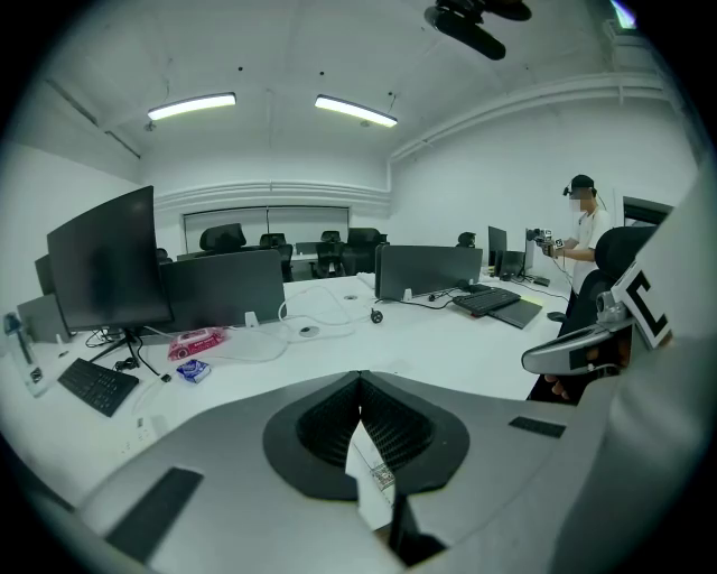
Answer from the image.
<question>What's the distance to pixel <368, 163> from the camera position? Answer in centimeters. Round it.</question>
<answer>approximately 295 cm</answer>
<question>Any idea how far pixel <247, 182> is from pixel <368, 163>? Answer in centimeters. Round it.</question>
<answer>approximately 229 cm</answer>
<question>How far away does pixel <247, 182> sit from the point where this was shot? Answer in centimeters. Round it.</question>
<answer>approximately 217 cm</answer>
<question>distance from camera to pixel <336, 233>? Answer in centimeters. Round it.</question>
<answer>approximately 268 cm</answer>
